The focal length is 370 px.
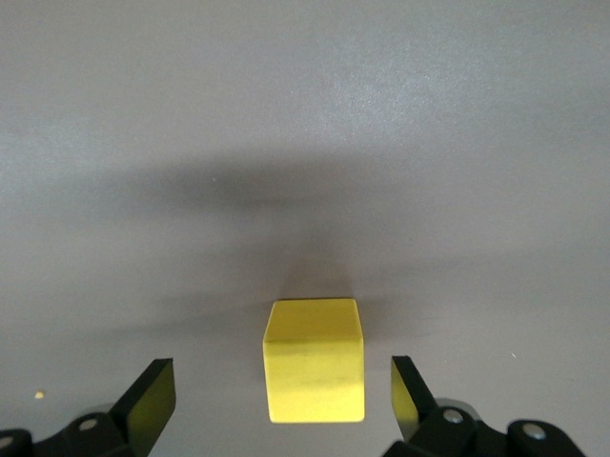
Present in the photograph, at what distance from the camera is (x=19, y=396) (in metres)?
0.253

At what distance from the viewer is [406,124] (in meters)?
0.200

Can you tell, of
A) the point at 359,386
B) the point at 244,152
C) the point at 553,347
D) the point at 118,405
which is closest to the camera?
the point at 118,405

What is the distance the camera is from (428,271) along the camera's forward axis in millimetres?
220

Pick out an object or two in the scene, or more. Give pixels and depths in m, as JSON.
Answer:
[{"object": "block", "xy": [315, 360], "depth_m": 0.183}]

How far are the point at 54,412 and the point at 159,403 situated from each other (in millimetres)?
184

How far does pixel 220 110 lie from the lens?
202mm

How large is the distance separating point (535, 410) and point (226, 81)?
0.281 metres

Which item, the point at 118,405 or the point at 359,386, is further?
the point at 359,386

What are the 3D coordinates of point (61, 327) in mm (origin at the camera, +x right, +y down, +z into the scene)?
(-161, 64, 239)

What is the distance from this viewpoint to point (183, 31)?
19.3cm

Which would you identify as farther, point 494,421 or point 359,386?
point 494,421

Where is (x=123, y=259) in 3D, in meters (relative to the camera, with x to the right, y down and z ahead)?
(-0.113, 0.018, 0.226)

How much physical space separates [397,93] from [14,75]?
0.690 feet

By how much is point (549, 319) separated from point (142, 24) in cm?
28.8

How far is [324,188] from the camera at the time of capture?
0.211m

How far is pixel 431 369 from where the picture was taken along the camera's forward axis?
9.29 inches

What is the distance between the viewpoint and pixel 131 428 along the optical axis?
0.372ft
